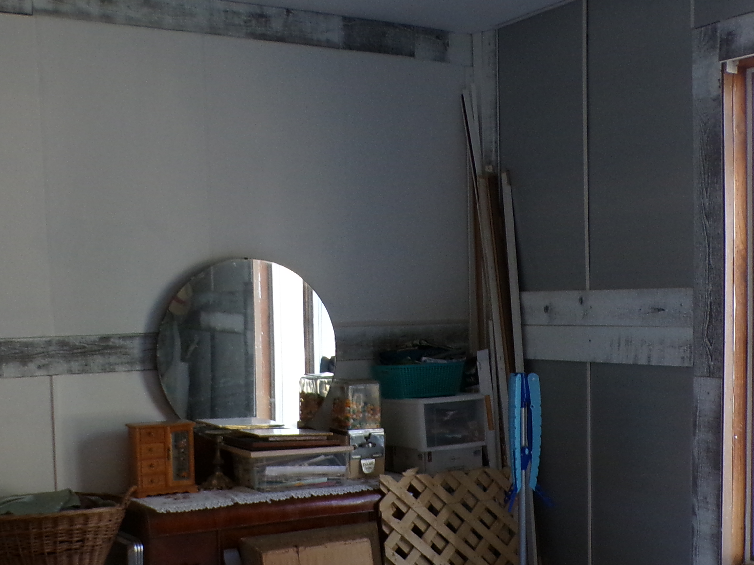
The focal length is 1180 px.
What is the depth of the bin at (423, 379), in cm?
471.6
